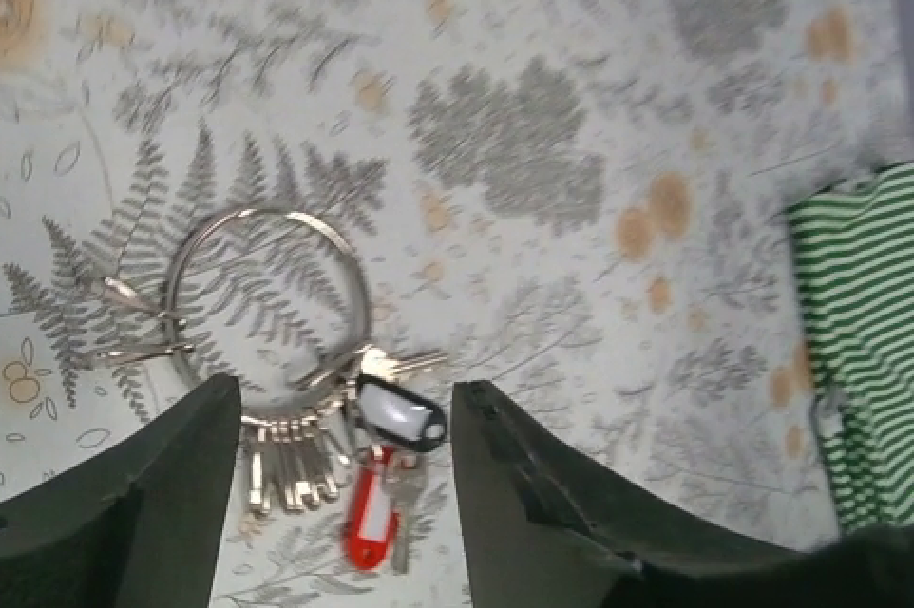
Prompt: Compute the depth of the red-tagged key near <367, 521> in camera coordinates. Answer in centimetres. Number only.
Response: 29.4

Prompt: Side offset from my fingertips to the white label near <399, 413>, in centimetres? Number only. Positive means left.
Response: -2.0

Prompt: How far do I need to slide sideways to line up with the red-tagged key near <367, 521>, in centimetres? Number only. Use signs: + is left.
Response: -0.7

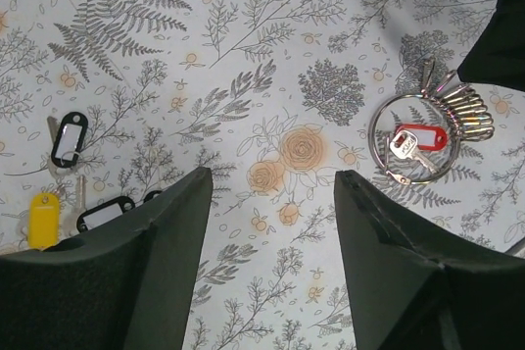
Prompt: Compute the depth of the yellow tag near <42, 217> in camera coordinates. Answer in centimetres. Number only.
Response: 30.8

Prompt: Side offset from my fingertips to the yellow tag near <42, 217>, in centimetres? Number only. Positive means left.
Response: +19.0

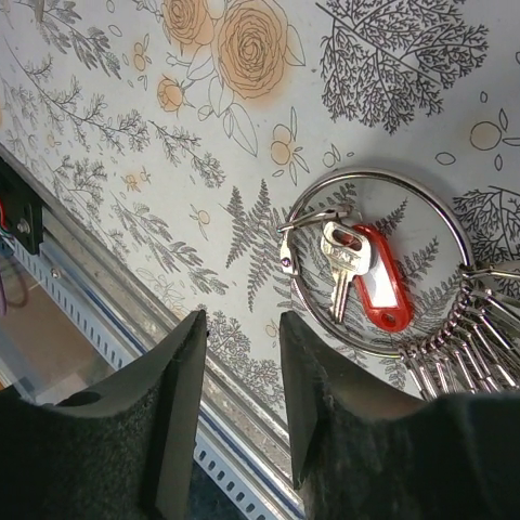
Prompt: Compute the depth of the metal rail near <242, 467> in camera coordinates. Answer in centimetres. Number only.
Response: 31.6

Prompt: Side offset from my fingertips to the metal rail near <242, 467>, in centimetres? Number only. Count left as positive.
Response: +0.2

